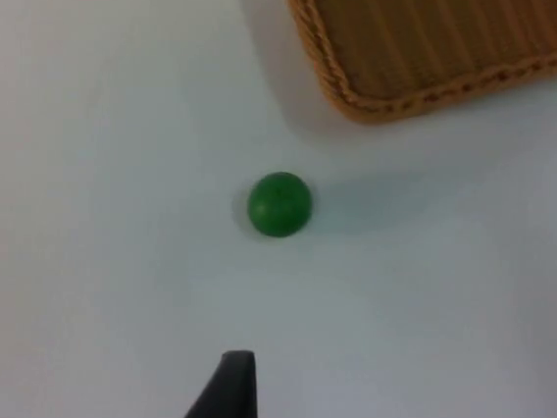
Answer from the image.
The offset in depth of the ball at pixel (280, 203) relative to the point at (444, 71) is -0.076 m.
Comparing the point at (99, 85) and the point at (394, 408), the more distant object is the point at (99, 85).
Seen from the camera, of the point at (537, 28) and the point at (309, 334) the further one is the point at (537, 28).
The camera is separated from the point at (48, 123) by 0.429 m.
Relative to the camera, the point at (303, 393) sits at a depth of 0.374 m.
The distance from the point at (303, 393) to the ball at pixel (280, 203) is 0.120 m.
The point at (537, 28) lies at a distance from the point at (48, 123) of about 0.375 m.
